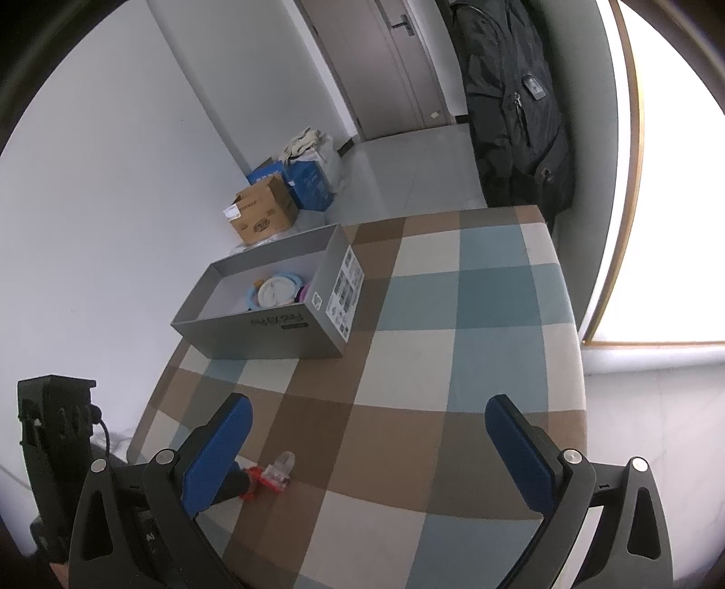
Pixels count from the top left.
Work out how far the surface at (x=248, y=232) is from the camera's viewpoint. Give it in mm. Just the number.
1133
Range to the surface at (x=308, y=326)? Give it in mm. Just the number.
192
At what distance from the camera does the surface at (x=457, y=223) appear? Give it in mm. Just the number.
275
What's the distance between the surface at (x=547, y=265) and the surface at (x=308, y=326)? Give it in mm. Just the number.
196
